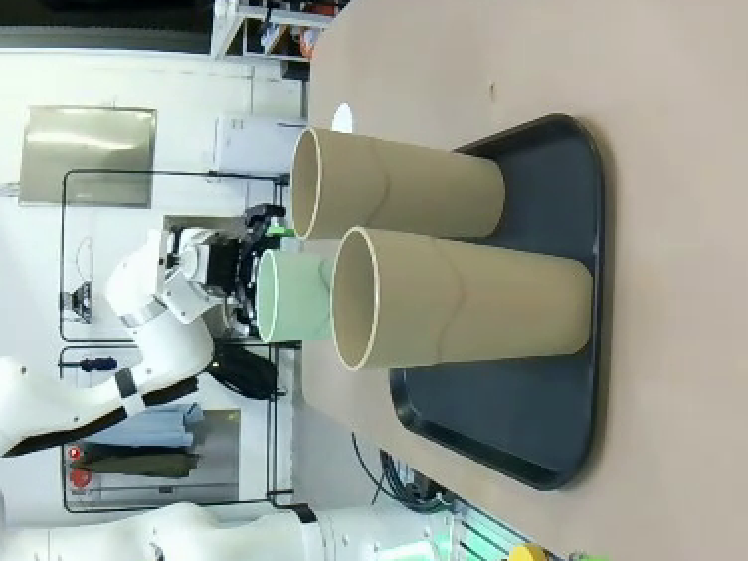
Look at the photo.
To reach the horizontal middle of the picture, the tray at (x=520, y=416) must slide left.
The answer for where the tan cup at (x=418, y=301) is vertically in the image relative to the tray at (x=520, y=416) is up.
